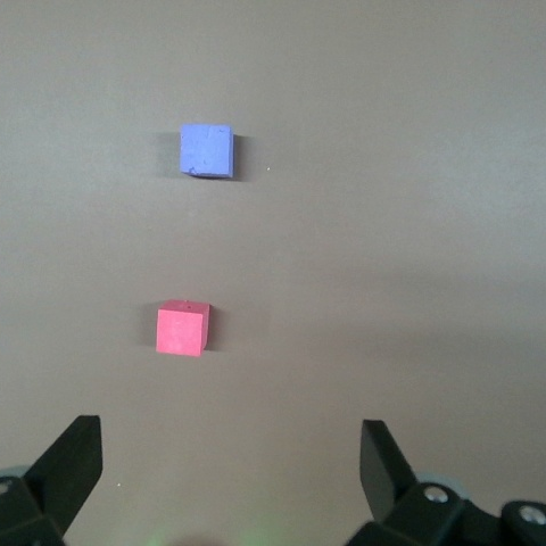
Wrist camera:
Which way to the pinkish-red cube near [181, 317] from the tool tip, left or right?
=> left
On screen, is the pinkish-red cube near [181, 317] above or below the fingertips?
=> above
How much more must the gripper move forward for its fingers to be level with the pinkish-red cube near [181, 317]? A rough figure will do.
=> 41 centimeters
